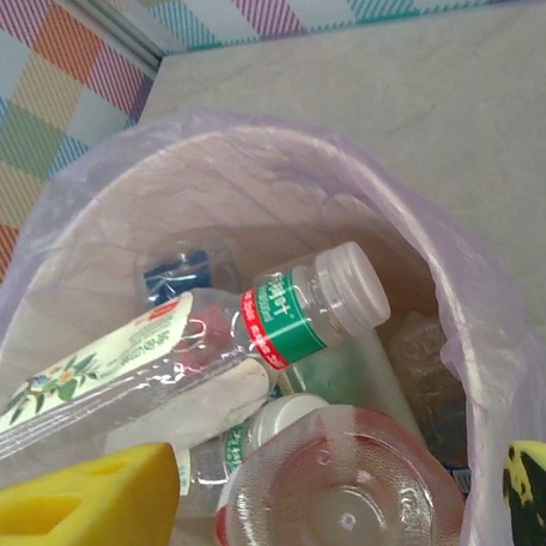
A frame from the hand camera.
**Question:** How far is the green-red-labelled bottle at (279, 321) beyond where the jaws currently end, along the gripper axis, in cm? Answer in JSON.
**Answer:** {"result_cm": 10.7}

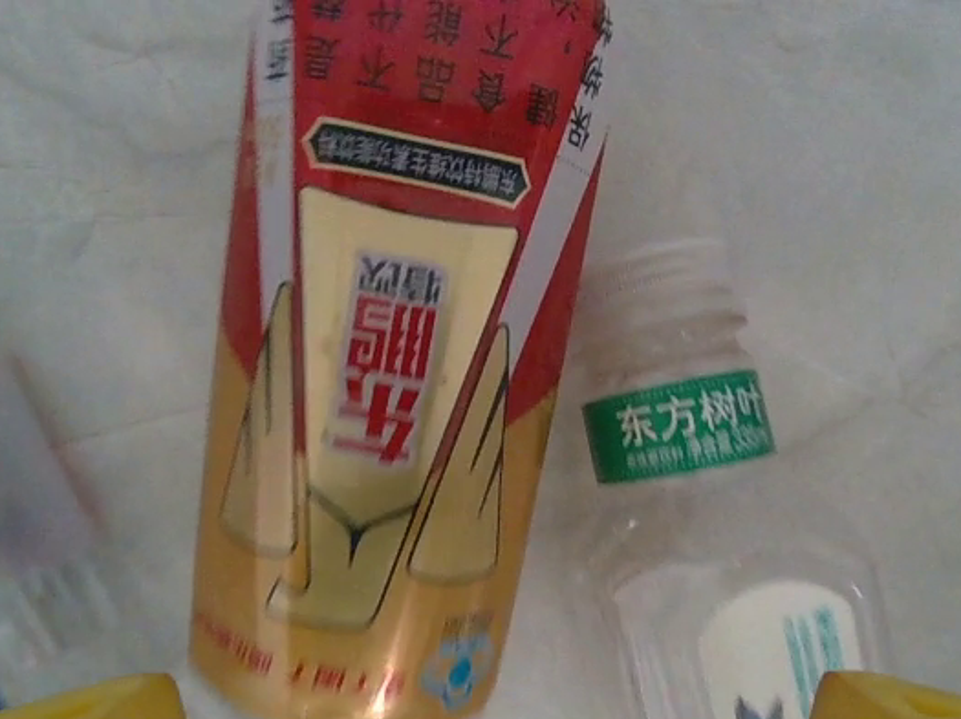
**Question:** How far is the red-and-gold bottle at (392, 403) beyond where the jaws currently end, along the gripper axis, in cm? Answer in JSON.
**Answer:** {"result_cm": 4.1}

